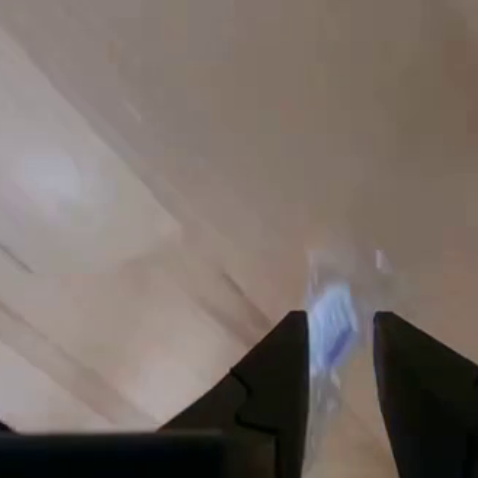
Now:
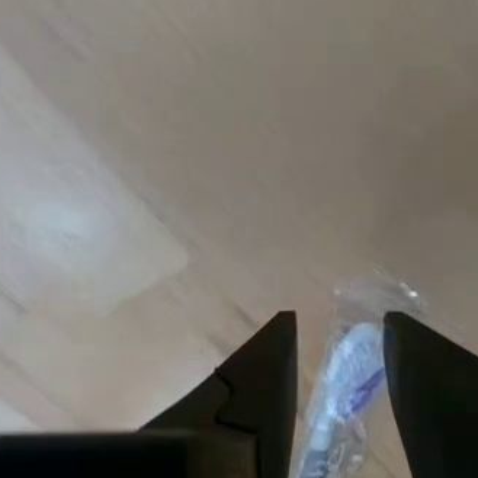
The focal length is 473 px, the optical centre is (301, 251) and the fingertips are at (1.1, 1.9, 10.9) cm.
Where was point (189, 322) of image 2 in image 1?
[179, 287]
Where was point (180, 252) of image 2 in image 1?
[171, 220]
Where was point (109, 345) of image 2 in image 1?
[106, 303]
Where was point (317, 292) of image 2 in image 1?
[299, 260]
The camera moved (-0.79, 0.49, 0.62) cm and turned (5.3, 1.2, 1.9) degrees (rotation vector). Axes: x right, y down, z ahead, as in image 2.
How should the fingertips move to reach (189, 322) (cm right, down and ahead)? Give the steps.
Match in image 1: (179, 287)
Lens distortion: small
With the camera's turn undone = (179, 287) rotated by (-5.3, -1.2, -1.9) degrees = (169, 336)
Parallax in x = 169 − 189 = -20 px
Pixels from centre = 169 − 301 = -132 px
Depth = (focal length × move right − pixels from centre × move ahead) / parallax = (473 × (-0.79) − (-132) × 0.62) / (-20) = (-373.67 − (-81.84)) / (-20) = -291.83 / (-20) = 14.6 cm
Right of the camera = (x − centre x) × depth / focal length = (189 − 301) × 14.6 / 473 = -3.5 cm
Down from the camera = (y − centre y) × depth / focal length = (322 − 251) × 14.6 / 473 = 2.2 cm
Offset = (right, down, depth) − fingertips = (-3.5, 2.2, 14.6) − (1.1, 1.9, 10.9) = (-4.6, 0.3, 3.7) cm
Is that point where the fingertips would close? no
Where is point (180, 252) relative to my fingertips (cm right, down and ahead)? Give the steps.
Match in image 1: (171, 220)
Lens distortion: small
With the camera's turn undone = (171, 220) rotated by (-5.3, -1.2, -1.9) degrees = (160, 268)
Parallax in x = 160 − 180 = -20 px
Pixels from centre = 160 − 301 = -141 px
Depth = (focal length × move right − pixels from centre × move ahead) / parallax = (473 × (-0.79) − (-141) × 0.62) / (-20) = (-373.67 − (-87.42)) / (-20) = -286.25 / (-20) = 14.3 cm
Right of the camera = (x − centre x) × depth / focal length = (180 − 301) × 14.3 / 473 = -3.7 cm
Down from the camera = (y − centre y) × depth / focal length = (252 − 251) × 14.3 / 473 = 0.0 cm
Offset = (right, down, depth) − fingertips = (-3.7, 0.0, 14.3) − (1.1, 1.9, 10.9) = (-4.8, -1.9, 3.4) cm
Is that point where the fingertips would close? no
